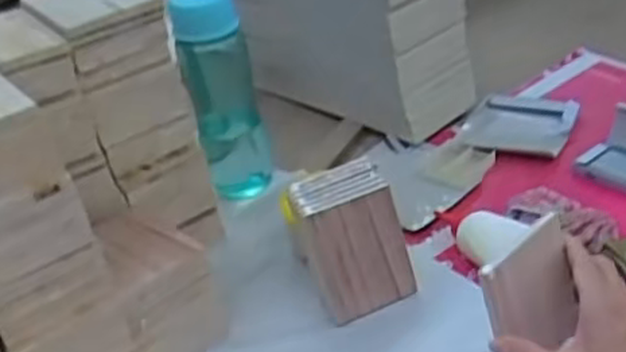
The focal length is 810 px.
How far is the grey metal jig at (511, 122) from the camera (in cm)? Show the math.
Endpoints: (466, 118), (570, 132)
Actual span ≈ 13.6 cm
Apparent span = √((570 − 466)² + (132 − 118)²) = 105 px
Depth = focal length × actual span ÷ apparent span = 810 × 13.6 ÷ 105 = 104.9 cm
